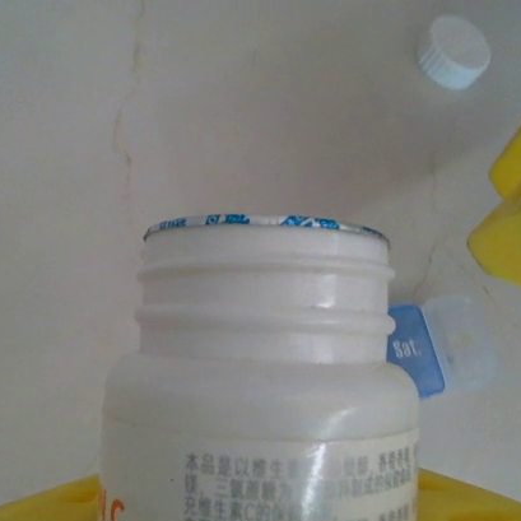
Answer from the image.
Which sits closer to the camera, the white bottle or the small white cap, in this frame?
It's the white bottle.
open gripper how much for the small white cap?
About 41 mm across.
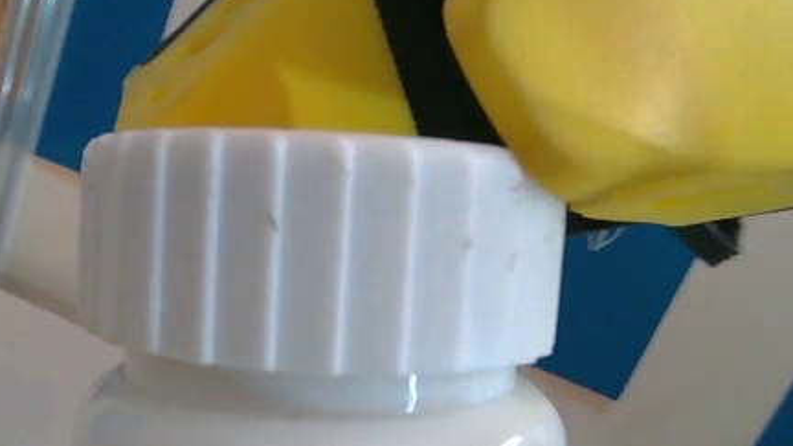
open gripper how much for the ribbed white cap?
About 17 mm across.
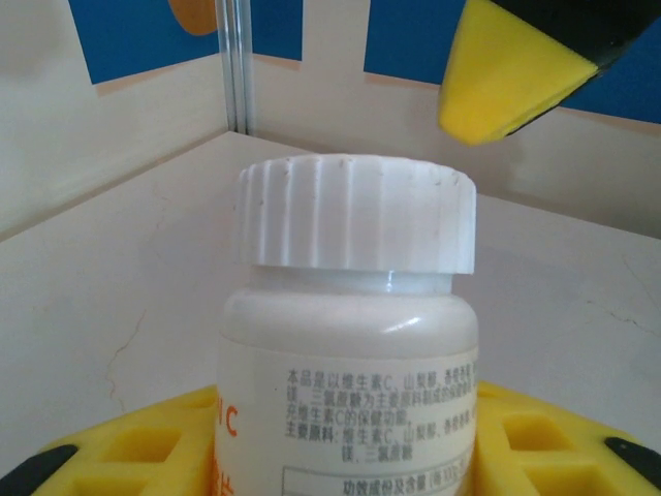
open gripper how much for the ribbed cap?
About 15 mm across.
